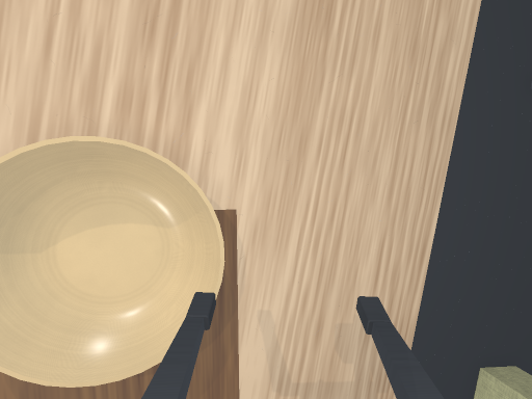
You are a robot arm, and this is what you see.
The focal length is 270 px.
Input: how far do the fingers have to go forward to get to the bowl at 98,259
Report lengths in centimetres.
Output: Approx. 6.2 centimetres.
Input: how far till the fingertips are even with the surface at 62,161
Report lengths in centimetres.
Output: Approx. 5.9 centimetres.
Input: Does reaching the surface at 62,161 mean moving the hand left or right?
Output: Left.
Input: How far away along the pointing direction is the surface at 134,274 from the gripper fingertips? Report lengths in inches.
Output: Approx. 2.6 inches.
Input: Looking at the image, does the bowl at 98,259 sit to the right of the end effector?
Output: Nope.
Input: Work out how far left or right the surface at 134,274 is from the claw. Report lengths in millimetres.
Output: Left: 118 millimetres.
